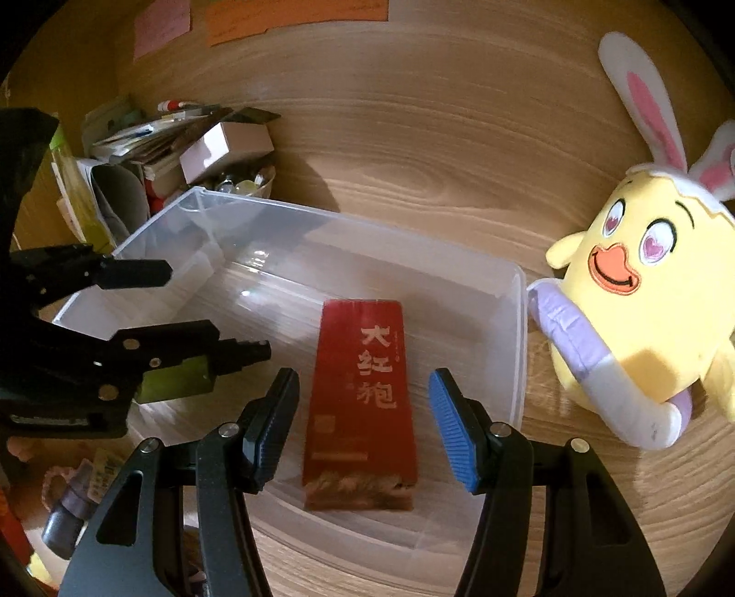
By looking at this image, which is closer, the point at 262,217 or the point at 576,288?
the point at 576,288

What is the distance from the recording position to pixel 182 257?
203 millimetres

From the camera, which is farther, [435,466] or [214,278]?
[214,278]

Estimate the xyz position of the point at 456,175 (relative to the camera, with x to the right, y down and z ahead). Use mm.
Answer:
(82, -114, 221)

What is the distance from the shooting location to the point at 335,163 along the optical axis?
0.840 feet

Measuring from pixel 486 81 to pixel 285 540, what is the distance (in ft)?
1.087

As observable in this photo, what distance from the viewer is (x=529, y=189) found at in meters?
0.200

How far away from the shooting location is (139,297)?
16.9cm

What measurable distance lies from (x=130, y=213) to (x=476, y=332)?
1.155 ft

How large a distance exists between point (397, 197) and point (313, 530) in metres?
0.275

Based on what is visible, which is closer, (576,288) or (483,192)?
(576,288)

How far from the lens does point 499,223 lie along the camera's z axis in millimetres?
235

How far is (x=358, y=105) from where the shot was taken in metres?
0.206

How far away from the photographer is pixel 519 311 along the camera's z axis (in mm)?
126

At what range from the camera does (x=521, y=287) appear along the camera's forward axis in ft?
0.445

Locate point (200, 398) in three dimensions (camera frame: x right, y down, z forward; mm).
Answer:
(-109, 63, 162)

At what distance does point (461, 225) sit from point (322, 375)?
191 mm

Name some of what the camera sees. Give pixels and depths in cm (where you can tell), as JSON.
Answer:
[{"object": "flat red foil packet", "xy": [363, 400], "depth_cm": 14.9}, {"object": "clear plastic storage bin", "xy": [322, 216]}]
